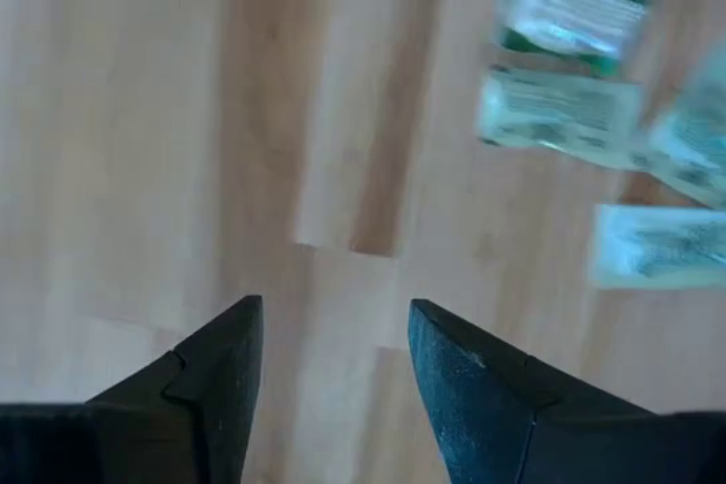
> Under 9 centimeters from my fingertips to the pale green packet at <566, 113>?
no
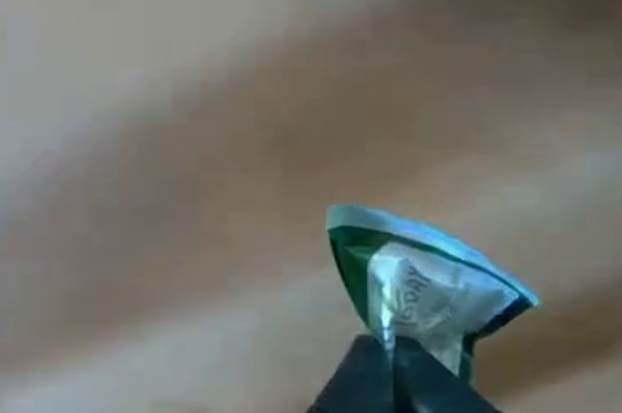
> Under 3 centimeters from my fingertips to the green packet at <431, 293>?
yes
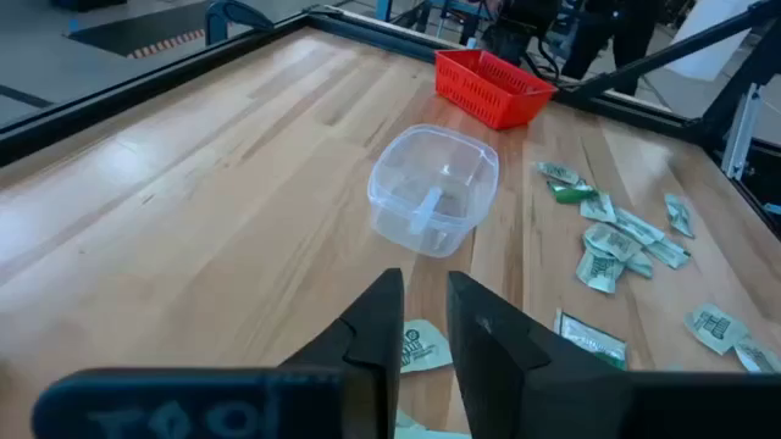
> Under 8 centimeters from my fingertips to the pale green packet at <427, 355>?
no
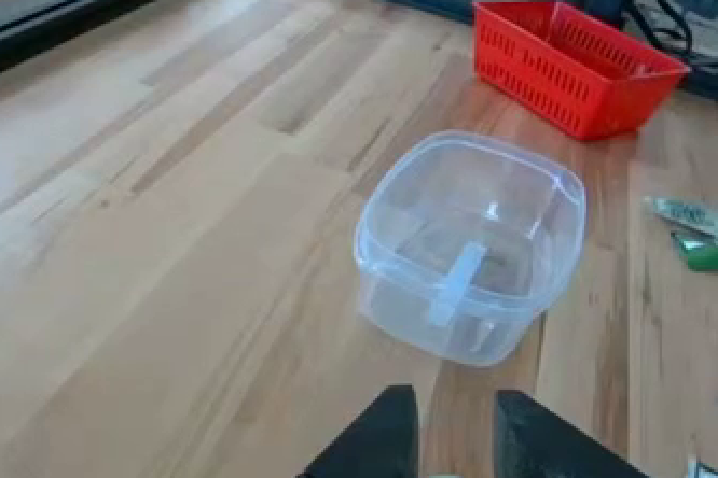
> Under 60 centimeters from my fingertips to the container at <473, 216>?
yes
